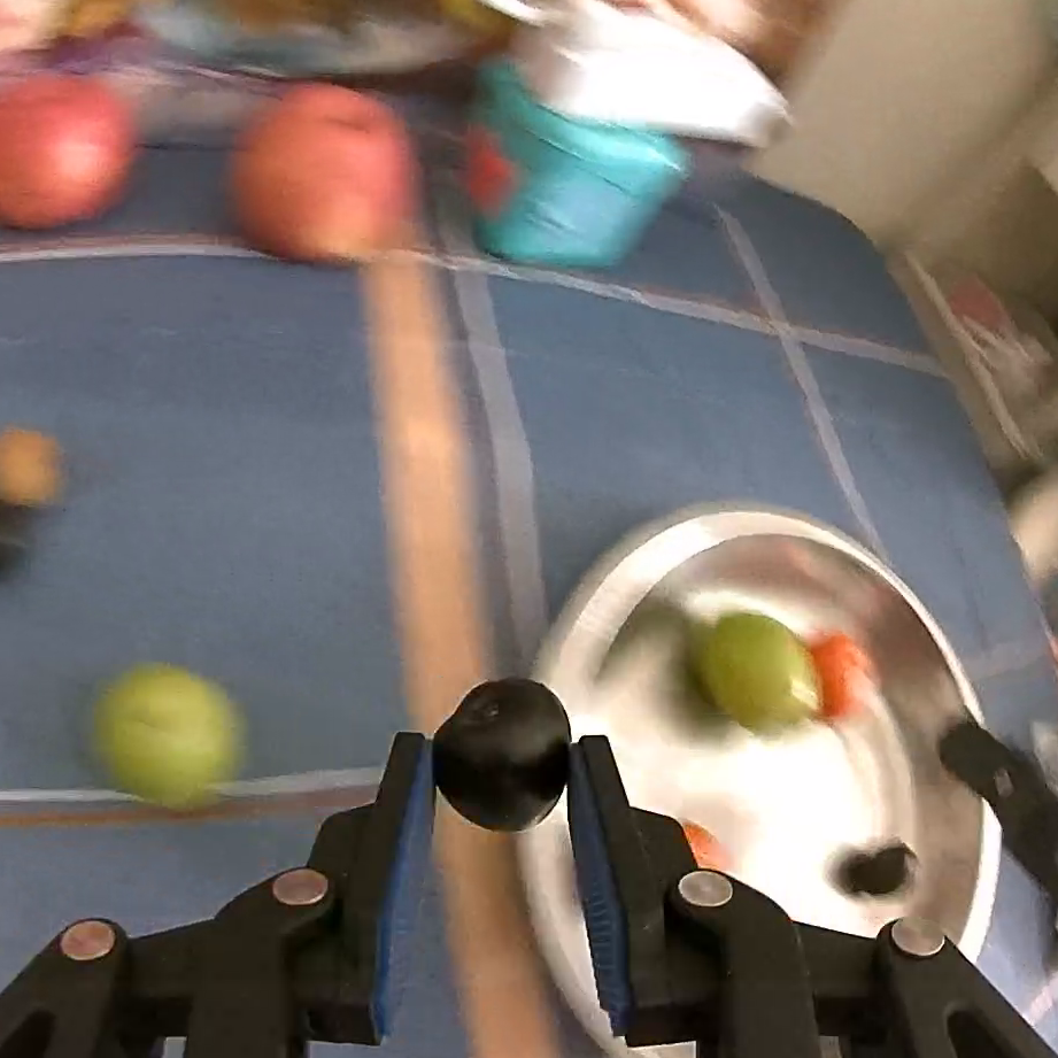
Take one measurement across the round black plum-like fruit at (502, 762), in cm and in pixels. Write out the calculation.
Physical size ~ 2.9 cm
Edges: (502, 679), (502, 832)
Apparent size = 832 - 679 = 153 px
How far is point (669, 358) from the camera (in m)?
0.330
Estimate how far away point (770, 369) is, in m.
0.360
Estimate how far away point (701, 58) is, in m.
0.253
